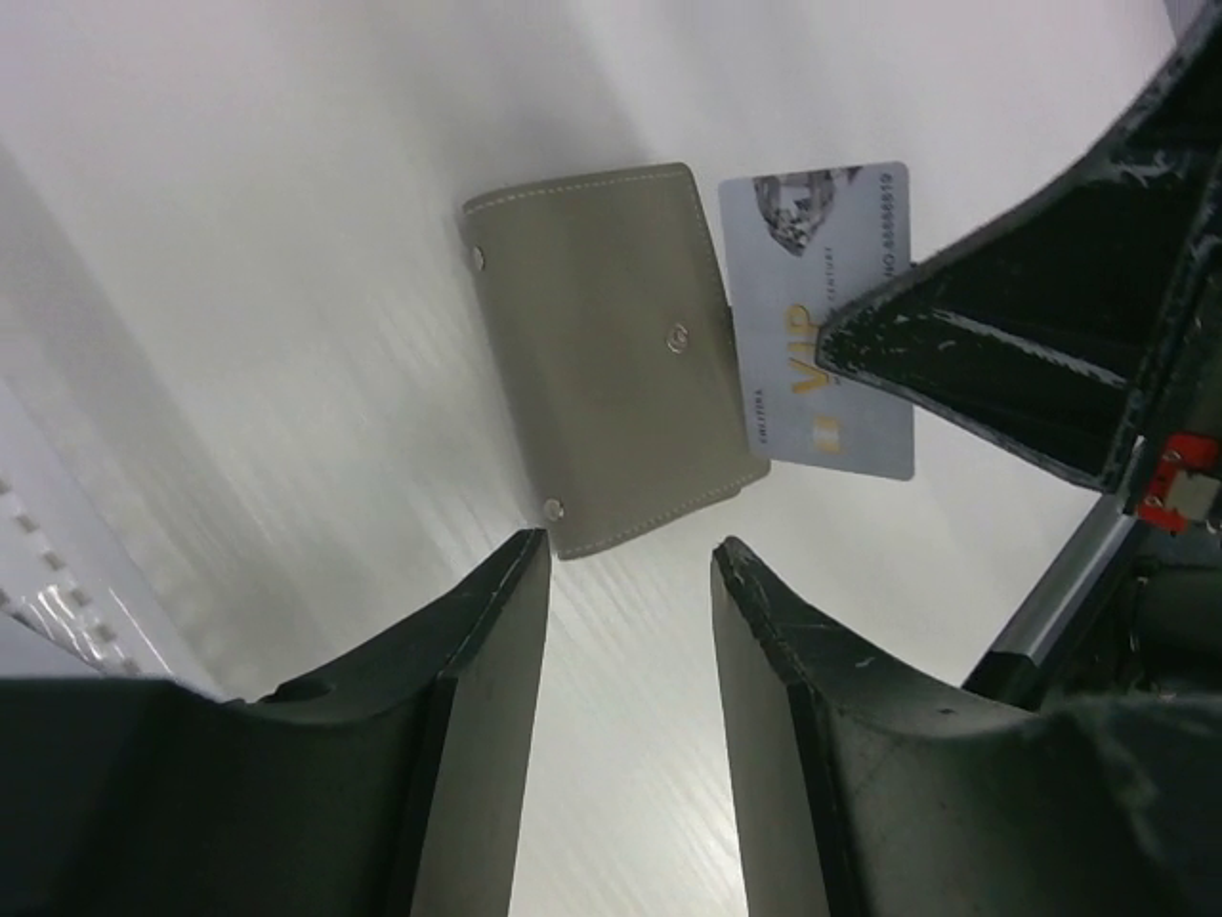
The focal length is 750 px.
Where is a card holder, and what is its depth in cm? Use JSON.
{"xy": [596, 266], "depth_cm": 21.4}
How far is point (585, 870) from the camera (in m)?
0.23
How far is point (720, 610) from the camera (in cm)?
13.3
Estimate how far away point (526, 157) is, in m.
0.22
